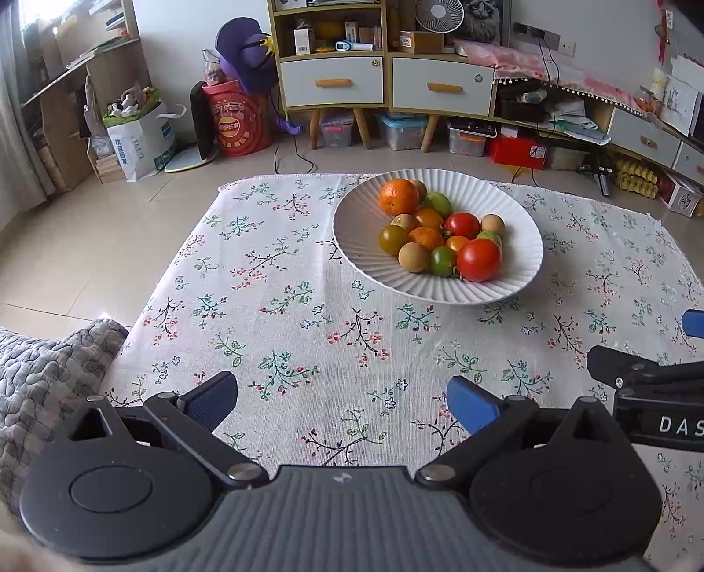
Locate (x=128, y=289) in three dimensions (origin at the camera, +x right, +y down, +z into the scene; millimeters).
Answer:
(-629, -33, 820)

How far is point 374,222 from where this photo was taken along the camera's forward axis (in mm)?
336

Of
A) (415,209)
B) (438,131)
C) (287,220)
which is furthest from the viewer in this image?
(438,131)

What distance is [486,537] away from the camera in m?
0.040

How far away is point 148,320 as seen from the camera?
303mm

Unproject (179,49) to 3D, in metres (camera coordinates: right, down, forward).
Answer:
(-0.757, -1.175, 1.045)

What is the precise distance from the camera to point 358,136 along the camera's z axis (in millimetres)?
1211

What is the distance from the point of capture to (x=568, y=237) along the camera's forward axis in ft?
1.136

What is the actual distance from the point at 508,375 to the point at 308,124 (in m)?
1.226

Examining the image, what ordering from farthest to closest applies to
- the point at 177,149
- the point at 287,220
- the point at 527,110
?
the point at 177,149, the point at 527,110, the point at 287,220

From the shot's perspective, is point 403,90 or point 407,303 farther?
point 403,90

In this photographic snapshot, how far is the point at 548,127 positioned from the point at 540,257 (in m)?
1.072

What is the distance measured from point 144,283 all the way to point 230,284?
26.96 inches

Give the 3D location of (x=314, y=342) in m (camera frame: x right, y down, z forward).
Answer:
(-0.023, 0.035, 0.275)

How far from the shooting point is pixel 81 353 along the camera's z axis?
0.248 metres

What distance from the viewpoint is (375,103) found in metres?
1.016

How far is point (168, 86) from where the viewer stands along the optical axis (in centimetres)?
120.0

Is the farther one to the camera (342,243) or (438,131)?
(438,131)

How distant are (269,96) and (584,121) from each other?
1.297 meters

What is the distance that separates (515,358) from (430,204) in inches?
7.13

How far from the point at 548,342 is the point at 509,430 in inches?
9.07

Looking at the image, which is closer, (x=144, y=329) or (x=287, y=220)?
(x=144, y=329)

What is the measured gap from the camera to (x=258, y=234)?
37.4 centimetres
